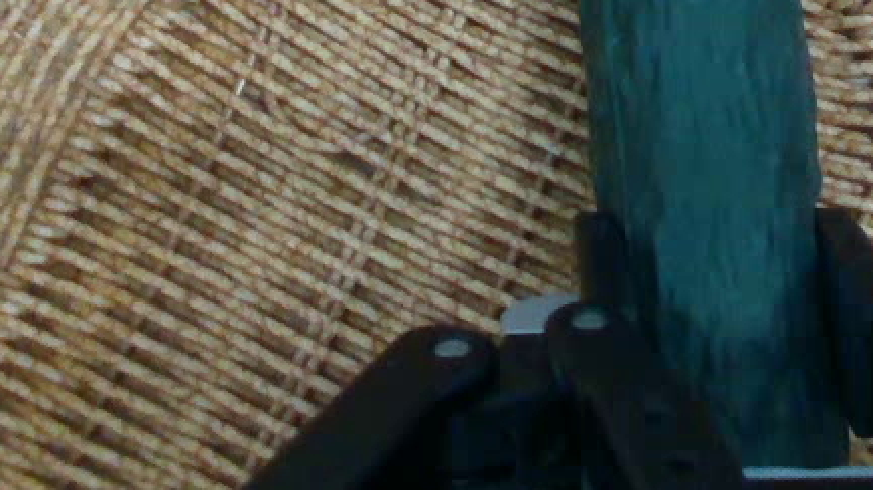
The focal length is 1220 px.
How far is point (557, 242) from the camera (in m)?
0.234
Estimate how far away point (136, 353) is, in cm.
23.7
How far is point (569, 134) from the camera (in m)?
0.237
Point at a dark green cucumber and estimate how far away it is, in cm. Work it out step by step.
Location: (704, 93)
Edge pixels: (587, 95), (810, 76)
Size in pixels = √((810 − 587)² + (95 − 76)²) = 224 px
True size ≈ 3.5 cm
Depth = focal length × true size / size in pixels = 1220 × 3.5 / 224 = 19.1 cm
